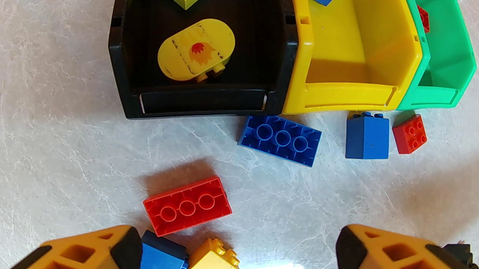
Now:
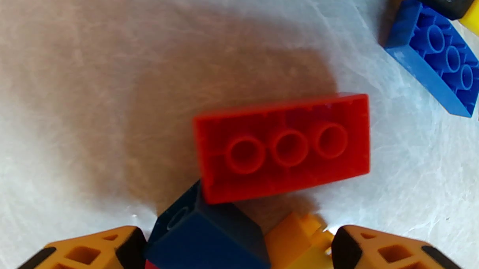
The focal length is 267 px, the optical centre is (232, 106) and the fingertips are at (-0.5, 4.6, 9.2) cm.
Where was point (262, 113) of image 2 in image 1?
[170, 195]
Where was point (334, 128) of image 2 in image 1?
[206, 195]
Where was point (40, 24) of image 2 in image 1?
[57, 159]
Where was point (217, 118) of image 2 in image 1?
[153, 200]
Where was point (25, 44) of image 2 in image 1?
[51, 171]
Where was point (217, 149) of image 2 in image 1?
[156, 213]
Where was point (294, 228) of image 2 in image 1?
[206, 246]
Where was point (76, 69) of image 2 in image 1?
[85, 183]
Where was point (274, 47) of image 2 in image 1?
[176, 160]
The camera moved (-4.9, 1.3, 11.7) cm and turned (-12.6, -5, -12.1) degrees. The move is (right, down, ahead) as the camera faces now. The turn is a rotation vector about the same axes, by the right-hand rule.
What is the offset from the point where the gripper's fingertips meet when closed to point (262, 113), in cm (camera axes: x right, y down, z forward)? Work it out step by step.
Match in image 1: (170, 195)
Lens distortion: too large to triangulate
Estimated depth ≈ 9.1 cm
Right of the camera = (x - centre x) · depth / focal length = (262 - 232) · 9.1 / 267 = 1.0 cm
Down from the camera = (y - centre y) · depth / focal length = (113 - 106) · 9.1 / 267 = 0.2 cm
From the fingertips = (right, down, depth) - fingertips = (1.0, 0.2, 9.1) - (-0.5, 4.6, 9.2) = (1.5, -4.4, -0.1) cm
Between the fingers? no
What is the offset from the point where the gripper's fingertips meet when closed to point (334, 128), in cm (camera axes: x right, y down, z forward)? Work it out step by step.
Match in image 1: (206, 195)
Lens distortion: too large to triangulate
Estimated depth ≈ 9.3 cm
Right of the camera ≈ 3.8 cm
Down from the camera ≈ 0.8 cm
From the fingertips = (right, down, depth) - fingertips = (3.8, 0.8, 9.3) - (-0.5, 4.6, 9.2) = (4.3, -3.8, 0.1) cm
Between the fingers? no
